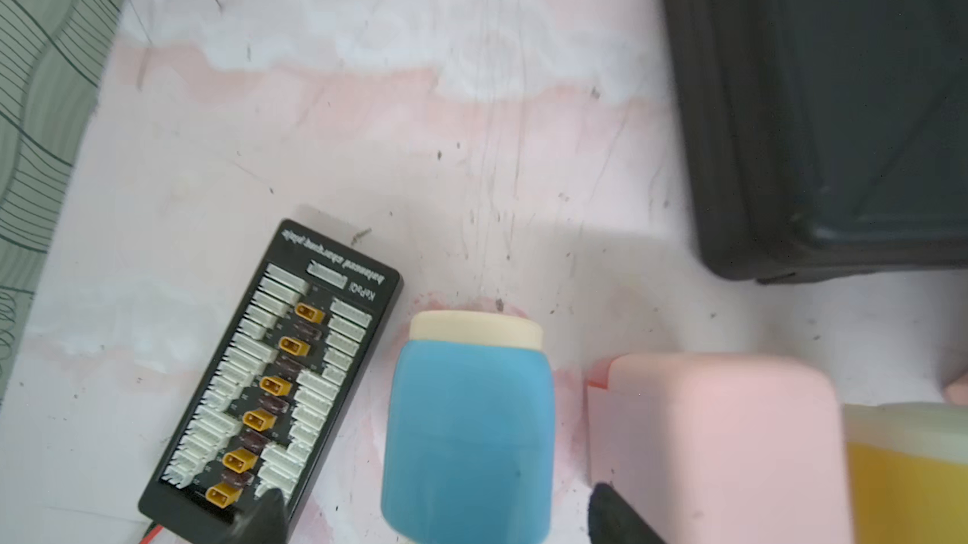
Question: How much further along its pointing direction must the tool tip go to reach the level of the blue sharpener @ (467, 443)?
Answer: 18 mm.

